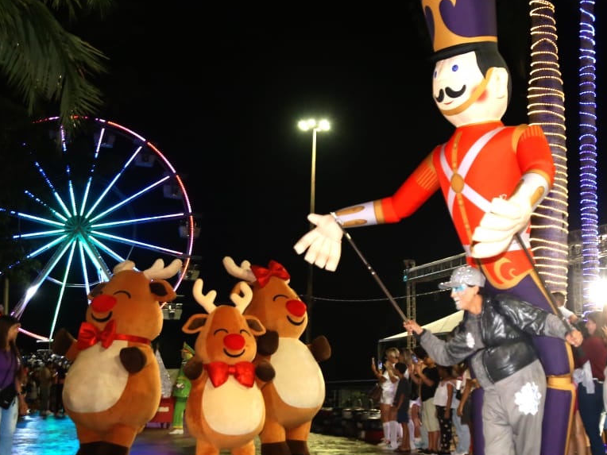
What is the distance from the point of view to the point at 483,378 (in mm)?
5167

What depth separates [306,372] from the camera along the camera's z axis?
9632mm

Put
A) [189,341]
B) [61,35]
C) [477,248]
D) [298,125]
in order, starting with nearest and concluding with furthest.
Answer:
[477,248] < [61,35] < [298,125] < [189,341]

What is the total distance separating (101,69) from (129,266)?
344 centimetres

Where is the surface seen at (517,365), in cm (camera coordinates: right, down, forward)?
(119, 77, 508)

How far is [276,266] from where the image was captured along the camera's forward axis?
34.3 ft

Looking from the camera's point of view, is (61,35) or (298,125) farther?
(298,125)

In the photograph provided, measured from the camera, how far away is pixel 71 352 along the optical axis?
416 inches

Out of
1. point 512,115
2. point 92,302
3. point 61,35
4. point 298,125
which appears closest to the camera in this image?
point 61,35

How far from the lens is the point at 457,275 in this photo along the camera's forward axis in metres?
5.30

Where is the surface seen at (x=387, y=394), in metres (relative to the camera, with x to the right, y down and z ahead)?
(1.13, 2.25, 12.40)

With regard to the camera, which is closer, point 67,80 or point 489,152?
point 489,152

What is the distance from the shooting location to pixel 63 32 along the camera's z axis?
7671 mm

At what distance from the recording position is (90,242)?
844 inches

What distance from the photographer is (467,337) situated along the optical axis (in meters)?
5.23

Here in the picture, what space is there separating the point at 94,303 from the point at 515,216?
5916 mm

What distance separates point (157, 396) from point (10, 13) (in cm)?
418

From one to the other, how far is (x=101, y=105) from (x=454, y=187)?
3.31 metres

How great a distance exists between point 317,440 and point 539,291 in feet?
25.6

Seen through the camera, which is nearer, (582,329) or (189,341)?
(582,329)

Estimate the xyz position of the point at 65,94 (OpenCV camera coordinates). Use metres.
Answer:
(-1.90, -1.06, 7.63)

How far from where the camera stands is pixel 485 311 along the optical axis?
524cm

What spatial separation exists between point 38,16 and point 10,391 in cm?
310
